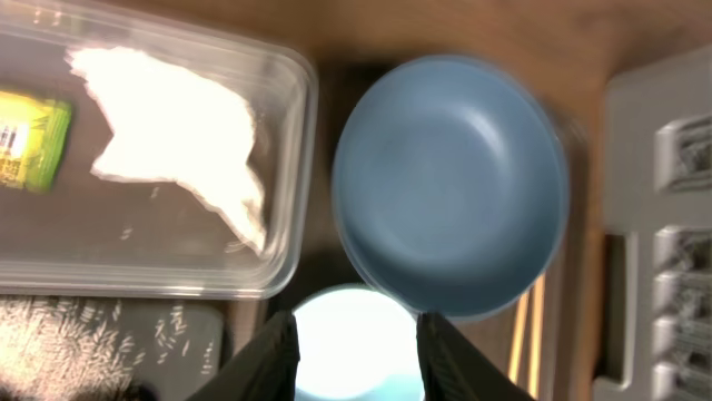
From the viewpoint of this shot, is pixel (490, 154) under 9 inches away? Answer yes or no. No.
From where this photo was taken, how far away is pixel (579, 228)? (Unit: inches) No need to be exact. ~14 inches.
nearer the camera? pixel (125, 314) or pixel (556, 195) Pixel (125, 314).
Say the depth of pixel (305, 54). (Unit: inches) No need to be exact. ~12 inches.
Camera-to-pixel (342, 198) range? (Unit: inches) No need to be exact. ~11 inches.
